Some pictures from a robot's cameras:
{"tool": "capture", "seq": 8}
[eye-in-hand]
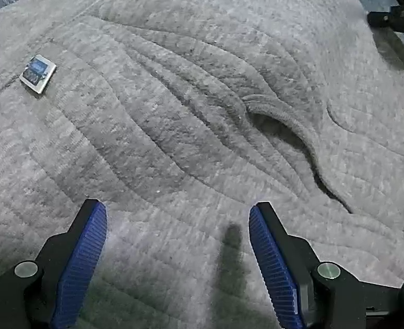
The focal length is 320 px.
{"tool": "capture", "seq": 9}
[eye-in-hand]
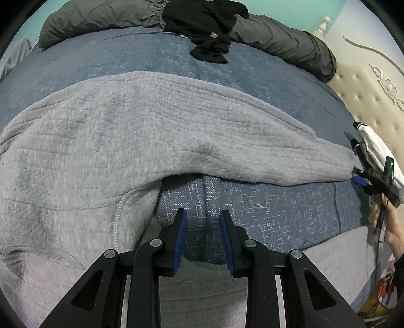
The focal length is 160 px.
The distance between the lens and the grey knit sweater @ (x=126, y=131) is 14.9 cm.
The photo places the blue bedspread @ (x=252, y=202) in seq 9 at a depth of 17.6 cm.
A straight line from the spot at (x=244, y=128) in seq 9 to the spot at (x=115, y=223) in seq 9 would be 19.9 cm long.
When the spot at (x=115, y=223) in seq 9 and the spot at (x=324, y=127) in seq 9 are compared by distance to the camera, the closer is the spot at (x=115, y=223) in seq 9.
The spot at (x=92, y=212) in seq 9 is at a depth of 10.6 cm.
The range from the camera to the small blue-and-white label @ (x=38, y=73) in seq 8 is 11.1 cm.
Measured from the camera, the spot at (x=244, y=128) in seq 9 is 21.2 cm away.
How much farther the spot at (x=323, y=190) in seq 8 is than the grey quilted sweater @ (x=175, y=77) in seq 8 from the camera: 4.9 cm.
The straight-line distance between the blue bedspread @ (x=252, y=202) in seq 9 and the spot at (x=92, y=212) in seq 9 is 17.1 cm.
